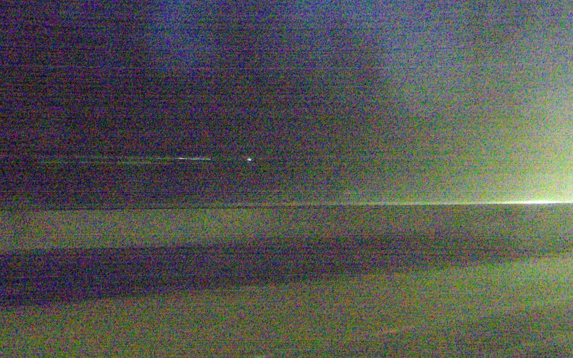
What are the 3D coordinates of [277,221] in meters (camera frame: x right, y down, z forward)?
(-0.11, 0.47, 5.63)

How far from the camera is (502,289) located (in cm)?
490

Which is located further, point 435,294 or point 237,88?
point 237,88

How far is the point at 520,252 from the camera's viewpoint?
19.9 ft

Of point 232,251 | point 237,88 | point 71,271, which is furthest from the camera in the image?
point 237,88

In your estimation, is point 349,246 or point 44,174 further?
point 44,174

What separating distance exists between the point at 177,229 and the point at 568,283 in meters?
4.36

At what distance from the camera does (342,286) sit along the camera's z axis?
369 centimetres

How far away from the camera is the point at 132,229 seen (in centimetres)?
463

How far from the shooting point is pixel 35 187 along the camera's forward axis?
25.4 metres

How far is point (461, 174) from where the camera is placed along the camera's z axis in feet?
171

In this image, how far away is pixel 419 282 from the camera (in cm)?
420

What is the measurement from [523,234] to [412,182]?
121 feet

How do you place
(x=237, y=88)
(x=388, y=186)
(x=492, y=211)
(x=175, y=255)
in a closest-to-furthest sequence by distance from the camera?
(x=175, y=255), (x=492, y=211), (x=237, y=88), (x=388, y=186)

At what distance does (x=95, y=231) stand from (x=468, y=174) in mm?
51771

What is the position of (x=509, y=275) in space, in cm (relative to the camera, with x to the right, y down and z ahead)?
(221, 93, 498)

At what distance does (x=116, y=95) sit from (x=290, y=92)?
13880mm

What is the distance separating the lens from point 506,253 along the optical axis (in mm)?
6089

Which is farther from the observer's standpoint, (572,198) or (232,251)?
(572,198)

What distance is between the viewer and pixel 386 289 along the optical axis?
12.9ft

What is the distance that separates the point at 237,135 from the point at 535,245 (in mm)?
32501

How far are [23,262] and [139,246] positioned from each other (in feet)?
3.41

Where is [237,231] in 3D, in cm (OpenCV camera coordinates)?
(-54, 55, 528)
